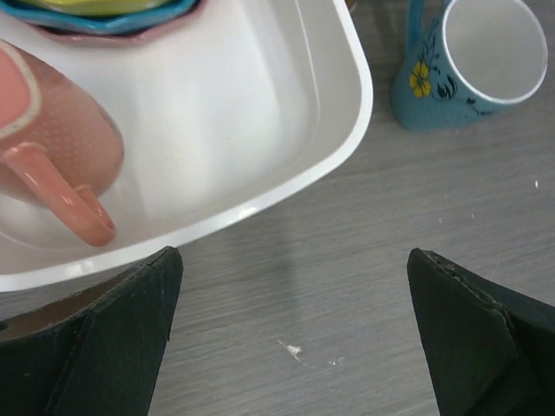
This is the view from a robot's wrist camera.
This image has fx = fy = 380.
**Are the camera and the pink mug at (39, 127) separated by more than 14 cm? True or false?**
True.

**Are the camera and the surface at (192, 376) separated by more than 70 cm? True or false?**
False.

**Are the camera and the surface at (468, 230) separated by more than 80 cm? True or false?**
False.

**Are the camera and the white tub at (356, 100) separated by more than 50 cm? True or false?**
False.

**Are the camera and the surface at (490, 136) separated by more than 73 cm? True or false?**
False.

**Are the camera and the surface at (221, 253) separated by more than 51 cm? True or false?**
False.

